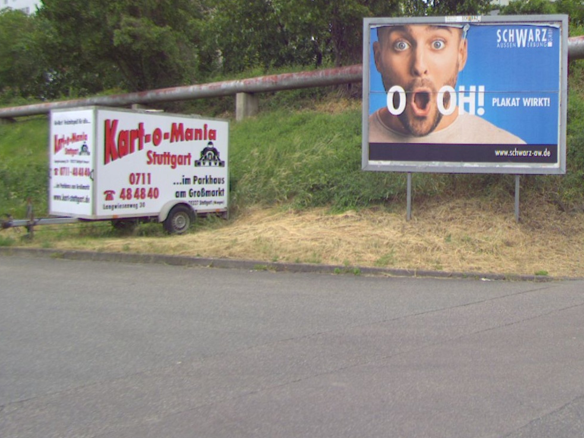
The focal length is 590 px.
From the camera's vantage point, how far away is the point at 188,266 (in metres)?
9.00

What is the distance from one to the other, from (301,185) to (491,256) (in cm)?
521

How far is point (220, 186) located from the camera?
1287cm

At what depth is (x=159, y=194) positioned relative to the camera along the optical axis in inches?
470

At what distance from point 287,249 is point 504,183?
4.76 metres

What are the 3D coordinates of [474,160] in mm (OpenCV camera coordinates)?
(3455, -1055, 10770)

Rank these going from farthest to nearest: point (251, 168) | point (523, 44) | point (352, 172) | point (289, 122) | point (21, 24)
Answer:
1. point (21, 24)
2. point (289, 122)
3. point (251, 168)
4. point (352, 172)
5. point (523, 44)

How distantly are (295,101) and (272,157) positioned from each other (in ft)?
21.4

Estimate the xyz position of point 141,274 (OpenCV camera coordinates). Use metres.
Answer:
(-1.95, 0.69, 8.34)

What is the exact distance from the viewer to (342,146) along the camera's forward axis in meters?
13.3

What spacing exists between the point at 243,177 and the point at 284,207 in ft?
8.40

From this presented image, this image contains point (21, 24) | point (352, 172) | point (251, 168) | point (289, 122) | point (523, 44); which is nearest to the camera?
point (523, 44)

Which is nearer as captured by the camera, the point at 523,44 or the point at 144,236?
the point at 523,44

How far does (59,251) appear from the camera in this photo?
393 inches

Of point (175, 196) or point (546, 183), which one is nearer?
point (546, 183)

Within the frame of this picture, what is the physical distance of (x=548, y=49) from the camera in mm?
9982

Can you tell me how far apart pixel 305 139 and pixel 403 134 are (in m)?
4.67

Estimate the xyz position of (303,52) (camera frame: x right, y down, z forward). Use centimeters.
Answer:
(65, -936, 3412)

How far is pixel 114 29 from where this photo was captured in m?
25.2

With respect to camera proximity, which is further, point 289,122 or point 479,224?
point 289,122

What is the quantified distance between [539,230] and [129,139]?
7.61 metres

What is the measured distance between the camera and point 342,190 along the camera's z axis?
484 inches

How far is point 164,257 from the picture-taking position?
30.6ft
